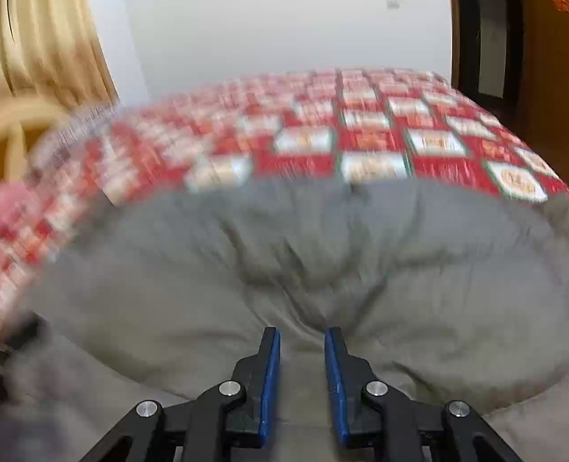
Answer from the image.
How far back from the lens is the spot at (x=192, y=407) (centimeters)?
Depth: 7 cm.

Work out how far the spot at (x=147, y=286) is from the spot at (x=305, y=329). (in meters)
roughly 0.10 m

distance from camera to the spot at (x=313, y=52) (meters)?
Its depth is about 1.65 m.

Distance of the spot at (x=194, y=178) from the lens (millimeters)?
362 mm.

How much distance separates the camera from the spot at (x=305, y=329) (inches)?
About 5 in from the camera.

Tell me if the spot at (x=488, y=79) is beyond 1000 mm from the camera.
Yes.

